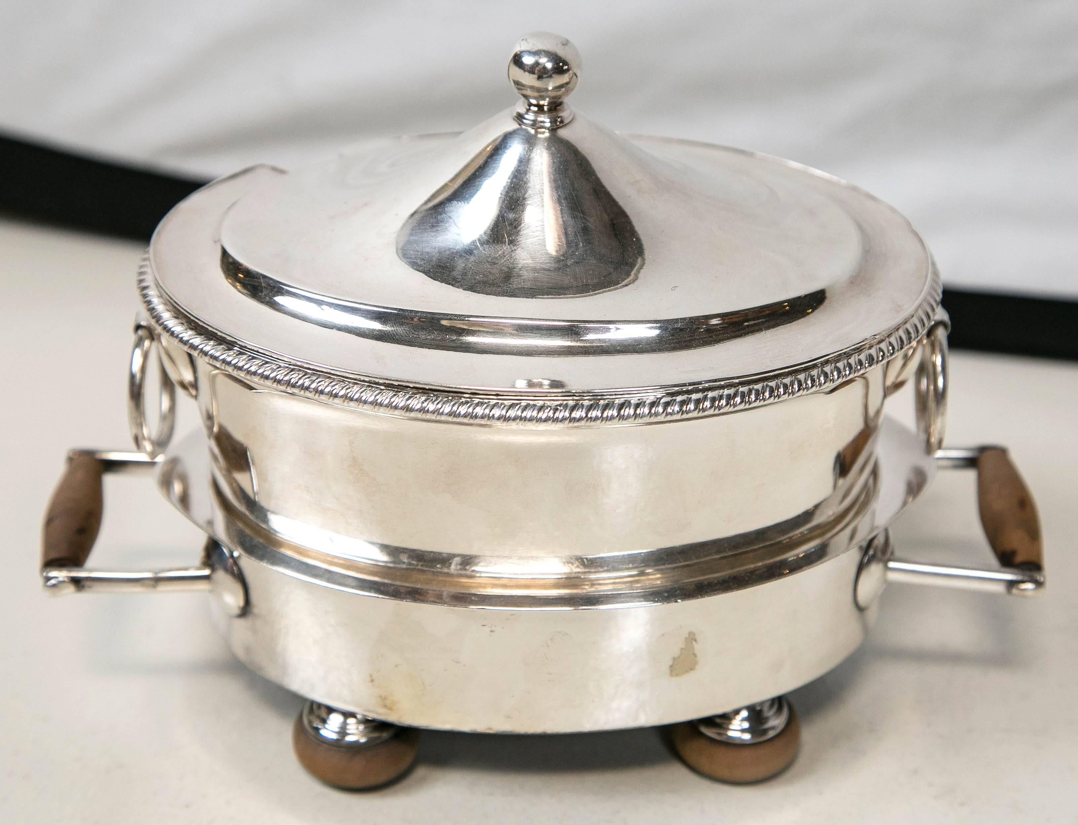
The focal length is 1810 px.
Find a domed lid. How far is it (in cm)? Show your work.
Pixel: (541, 265)
Edges: (153, 260), (929, 265)
Span in pixels = √((929 - 153)² + (265 - 260)²) = 776 px
Real span ≈ 24.5 cm
Distance = focal length × real span / span in pixels = 1810 × 24.5 / 776 = 57.1 cm
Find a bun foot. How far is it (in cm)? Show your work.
Pixel: (741, 742)
Edges: (677, 752), (800, 733)
Span in pixels = √((800 - 677)² + (752 - 733)²) = 124 px
Real span ≈ 4.1 cm
Distance = focal length × real span / span in pixels = 1810 × 4.1 / 124 = 59.8 cm
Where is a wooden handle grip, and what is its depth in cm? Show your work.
Pixel: (1008, 512)
Edges: (987, 449), (1026, 569)
Span in pixels = √((1026 - 987)² + (569 - 449)²) = 126 px
Real span ≈ 4.5 cm
Distance = focal length × real span / span in pixels = 1810 × 4.5 / 126 = 64.6 cm
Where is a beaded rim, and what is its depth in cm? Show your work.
Pixel: (548, 401)
Edges: (154, 325), (909, 347)
Span in pixels = √((909 - 154)² + (347 - 325)²) = 755 px
Real span ≈ 22.0 cm
Distance = focal length × real span / span in pixels = 1810 × 22.0 / 755 = 52.7 cm
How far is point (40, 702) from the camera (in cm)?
64.2
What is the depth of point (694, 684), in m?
0.58
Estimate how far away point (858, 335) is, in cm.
55.6
